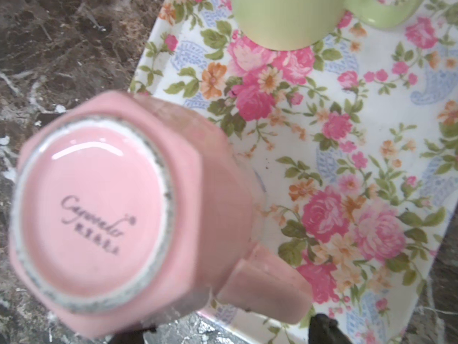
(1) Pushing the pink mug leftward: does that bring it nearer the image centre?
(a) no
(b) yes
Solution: a
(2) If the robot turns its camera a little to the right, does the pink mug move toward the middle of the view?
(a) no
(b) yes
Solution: a
